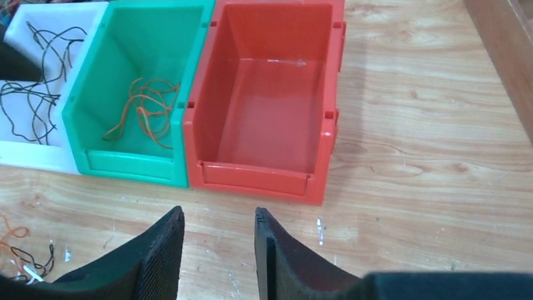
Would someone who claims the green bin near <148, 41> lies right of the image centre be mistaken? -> Yes.
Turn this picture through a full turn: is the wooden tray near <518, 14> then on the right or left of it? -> Right.
